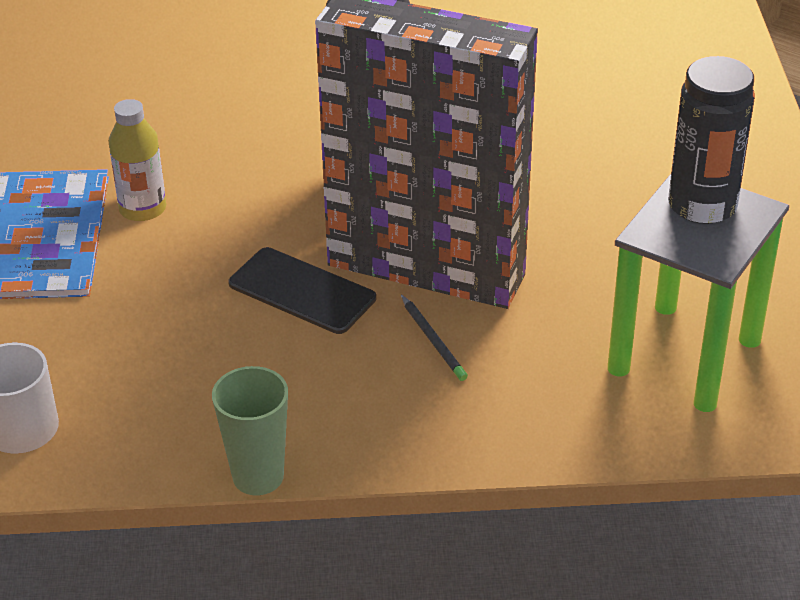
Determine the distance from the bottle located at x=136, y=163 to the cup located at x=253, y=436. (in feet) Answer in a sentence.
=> The distance from the bottle located at x=136, y=163 to the cup located at x=253, y=436 is 1.4 ft.
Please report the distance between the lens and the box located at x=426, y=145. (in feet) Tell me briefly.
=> The box located at x=426, y=145 sits 5.4 ft from the camera.
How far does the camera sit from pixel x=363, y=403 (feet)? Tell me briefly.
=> Pixel x=363, y=403 lies at roughly 5.4 ft from the camera.
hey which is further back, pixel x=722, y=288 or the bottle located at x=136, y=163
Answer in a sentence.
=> Measured from the camera, the farther of pixel x=722, y=288 and the bottle located at x=136, y=163 is the bottle located at x=136, y=163.
